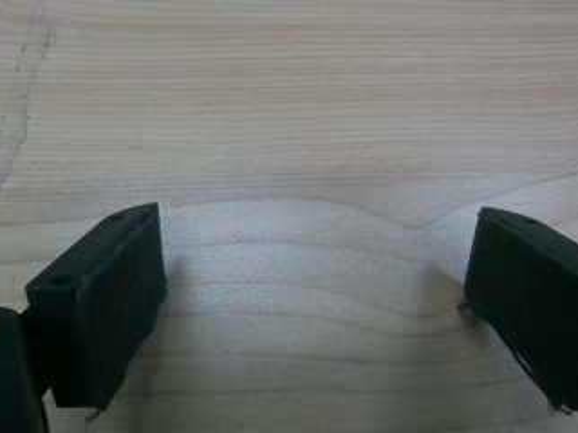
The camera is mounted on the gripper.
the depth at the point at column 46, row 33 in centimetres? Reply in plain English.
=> Somewhere near 14.0 centimeters.
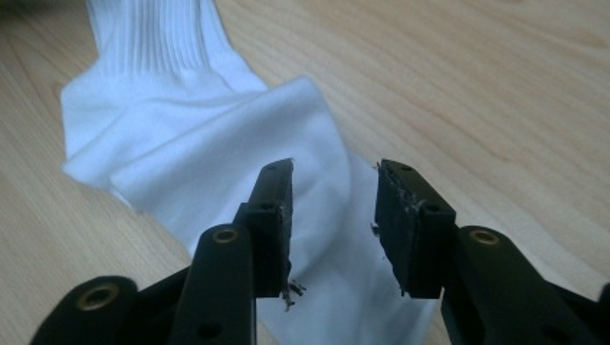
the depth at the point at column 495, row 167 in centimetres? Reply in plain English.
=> Somewhere near 15.2 centimeters.
